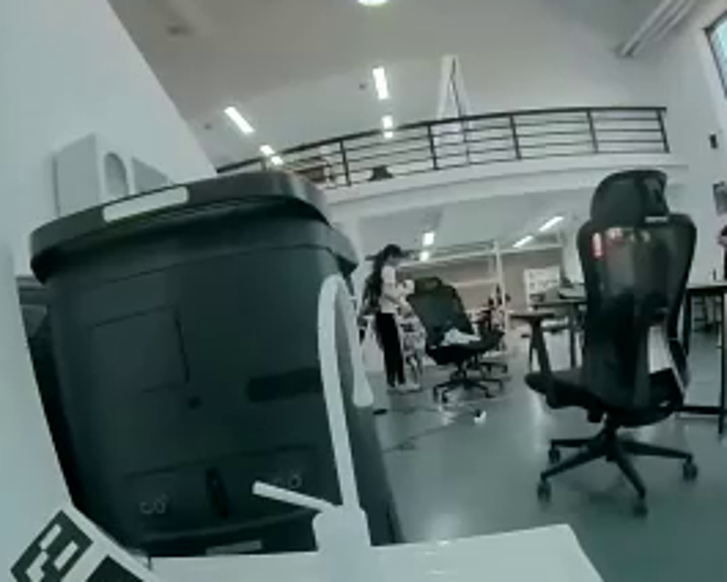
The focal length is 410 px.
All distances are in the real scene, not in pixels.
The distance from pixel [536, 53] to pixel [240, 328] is six hundred sixty-one centimetres.
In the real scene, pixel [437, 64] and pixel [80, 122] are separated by five hundred two centimetres, point to point.
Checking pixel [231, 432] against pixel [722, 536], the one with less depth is pixel [231, 432].
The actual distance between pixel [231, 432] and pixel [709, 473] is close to one hundred eighty centimetres.
